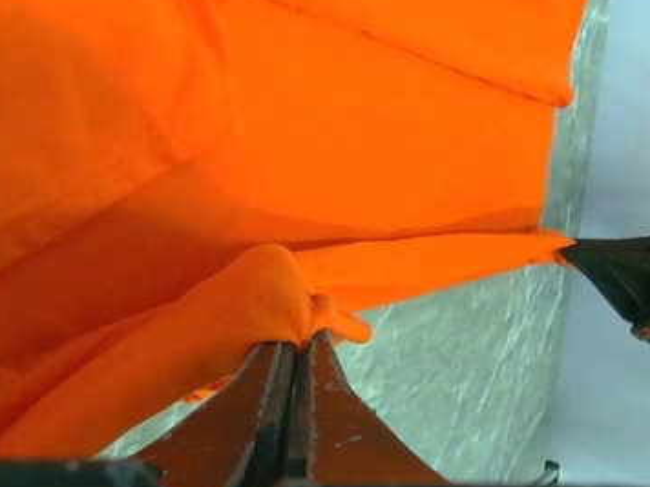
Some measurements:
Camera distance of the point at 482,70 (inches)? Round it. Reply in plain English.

It's about 19 inches away.

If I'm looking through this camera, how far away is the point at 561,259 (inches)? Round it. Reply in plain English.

The camera is 23 inches from the point at 561,259.

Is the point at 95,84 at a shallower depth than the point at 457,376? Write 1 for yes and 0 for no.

1

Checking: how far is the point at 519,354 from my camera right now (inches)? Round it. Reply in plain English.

Somewhere near 26 inches.

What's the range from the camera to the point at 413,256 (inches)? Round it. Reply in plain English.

It's 17 inches away.

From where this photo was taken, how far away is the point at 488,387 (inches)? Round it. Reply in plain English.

Roughly 24 inches.

